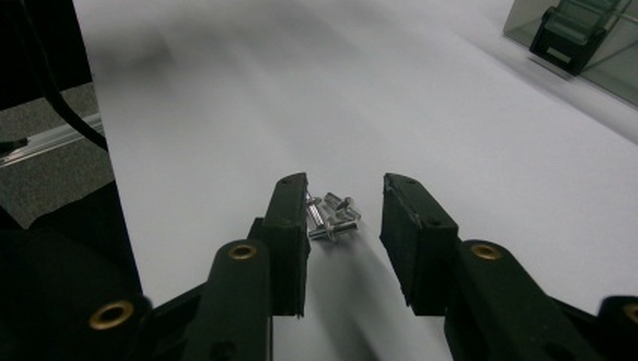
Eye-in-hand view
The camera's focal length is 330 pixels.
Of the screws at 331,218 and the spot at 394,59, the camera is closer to the screws at 331,218.
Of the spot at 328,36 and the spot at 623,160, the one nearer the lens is the spot at 623,160.
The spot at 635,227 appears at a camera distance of 120 millimeters.
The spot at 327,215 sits 127 millimeters from the camera.
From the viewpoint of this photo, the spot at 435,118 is 158 millimeters away.
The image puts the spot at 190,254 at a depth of 124 millimeters.
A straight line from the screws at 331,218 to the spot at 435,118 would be 76 millimeters long.
